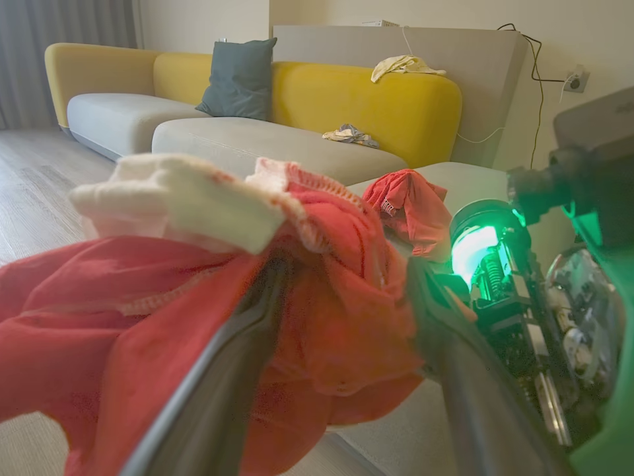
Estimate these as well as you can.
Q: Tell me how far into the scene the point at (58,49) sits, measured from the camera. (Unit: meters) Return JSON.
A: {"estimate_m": 2.212}
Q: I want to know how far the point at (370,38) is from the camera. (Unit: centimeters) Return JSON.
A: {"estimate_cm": 160.5}
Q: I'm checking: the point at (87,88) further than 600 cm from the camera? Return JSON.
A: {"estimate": false}
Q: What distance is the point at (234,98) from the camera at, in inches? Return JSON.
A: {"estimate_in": 70.3}
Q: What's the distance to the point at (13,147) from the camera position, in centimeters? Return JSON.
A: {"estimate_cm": 224.4}
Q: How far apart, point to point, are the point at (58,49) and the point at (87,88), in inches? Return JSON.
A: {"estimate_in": 10.7}
